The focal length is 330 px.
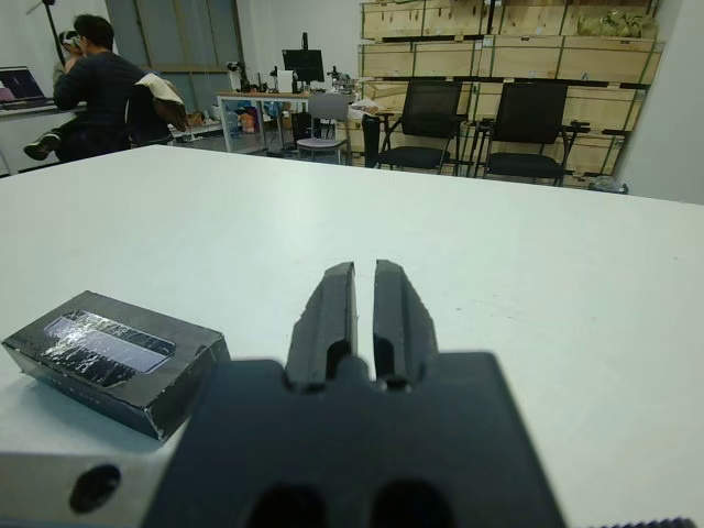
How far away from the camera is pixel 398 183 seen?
1.861ft

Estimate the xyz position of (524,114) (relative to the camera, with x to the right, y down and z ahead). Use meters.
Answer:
(1.256, -1.306, 2.539)

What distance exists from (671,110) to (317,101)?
277.9cm

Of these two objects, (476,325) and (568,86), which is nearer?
(476,325)

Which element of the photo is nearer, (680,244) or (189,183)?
(680,244)

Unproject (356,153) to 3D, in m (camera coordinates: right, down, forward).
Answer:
(-0.061, -1.262, 3.196)

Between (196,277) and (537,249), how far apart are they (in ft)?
1.15

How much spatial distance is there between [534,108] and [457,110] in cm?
57.8

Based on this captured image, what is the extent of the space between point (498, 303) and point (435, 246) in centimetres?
11.1

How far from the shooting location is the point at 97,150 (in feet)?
6.55

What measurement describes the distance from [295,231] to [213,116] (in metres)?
5.50

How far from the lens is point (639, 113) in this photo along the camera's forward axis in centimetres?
242.8

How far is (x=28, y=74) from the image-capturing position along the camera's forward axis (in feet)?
7.34

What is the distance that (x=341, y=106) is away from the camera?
3086mm

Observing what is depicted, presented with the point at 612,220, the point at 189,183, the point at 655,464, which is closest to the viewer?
the point at 655,464

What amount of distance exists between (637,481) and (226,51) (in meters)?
6.04

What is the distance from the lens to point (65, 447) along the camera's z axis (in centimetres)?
15.8

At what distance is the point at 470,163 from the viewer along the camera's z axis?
2888 mm

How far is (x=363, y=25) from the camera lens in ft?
10.54

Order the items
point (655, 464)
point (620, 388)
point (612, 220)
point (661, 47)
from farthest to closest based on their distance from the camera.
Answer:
1. point (661, 47)
2. point (612, 220)
3. point (620, 388)
4. point (655, 464)

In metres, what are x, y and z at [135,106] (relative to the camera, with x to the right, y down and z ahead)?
(-1.500, -1.163, 2.129)

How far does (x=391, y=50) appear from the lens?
124.91 inches

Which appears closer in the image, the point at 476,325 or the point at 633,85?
the point at 476,325
